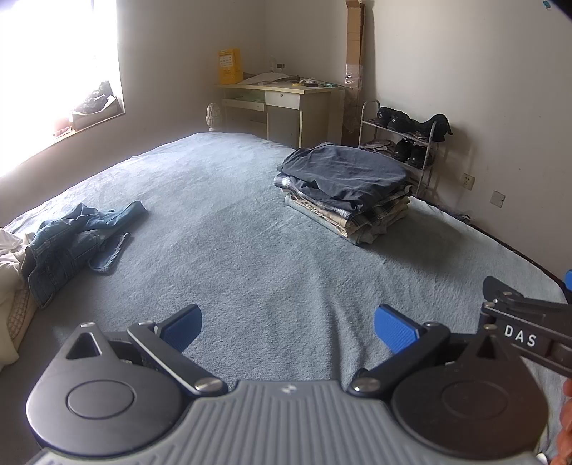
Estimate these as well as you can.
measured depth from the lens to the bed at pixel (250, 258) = 20.7 in
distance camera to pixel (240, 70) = 64.5 in
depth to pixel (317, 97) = 57.7 in
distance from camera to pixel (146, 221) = 24.8 in
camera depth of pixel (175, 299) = 17.2 in
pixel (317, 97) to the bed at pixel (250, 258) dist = 52.8 in
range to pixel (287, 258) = 20.8 in
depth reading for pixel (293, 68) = 67.9 in
